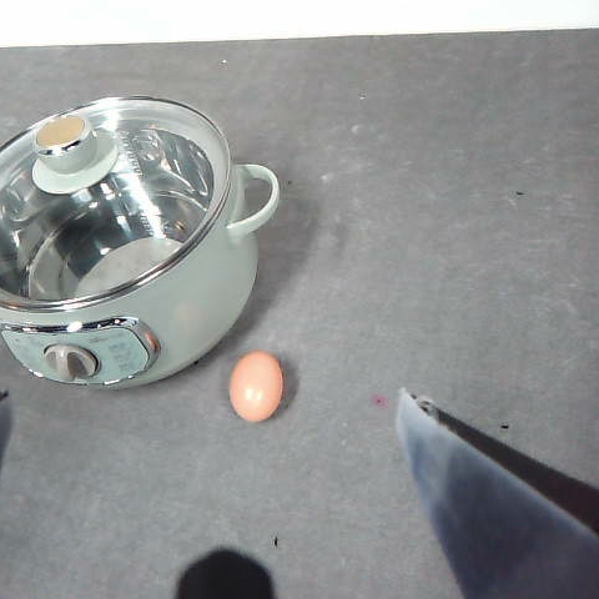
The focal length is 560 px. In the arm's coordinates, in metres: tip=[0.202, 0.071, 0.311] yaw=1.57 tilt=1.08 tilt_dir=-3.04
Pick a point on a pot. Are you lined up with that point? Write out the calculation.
Pot: pixel (120, 300)
Going straight down, the gripper lands: below the picture
Offset right in the picture ~ -0.099 m
Offset up in the picture ~ 0.184 m
Picture right, in the arm's axes = (cos(yaw), sin(yaw)) = (cos(1.57), sin(1.57)) = (0.001, 1.000)
Picture up, in the arm's axes = (-sin(yaw), cos(yaw)) = (-1.000, 0.001)
Move = offset right * picture right + offset up * picture up = -0.099 * (0.001, 1.000) + 0.184 * (-1.000, 0.001) = (-0.184, -0.099) m
Target = tip + move = (0.202, 0.071) + (-0.184, -0.099) = (0.018, -0.028) m
Distance to move = sqrt((-0.184)**2 + (-0.099)**2) = 0.209 m
Lined up (within 0.02 m)? 0.209 >= 0.02, so no
